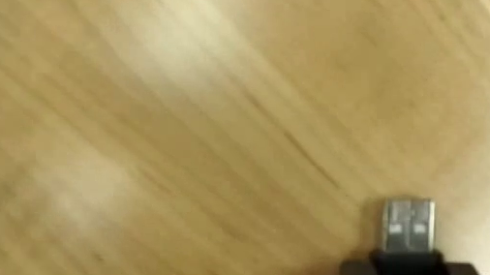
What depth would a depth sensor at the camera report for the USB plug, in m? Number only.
0.169
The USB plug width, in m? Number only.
0.013
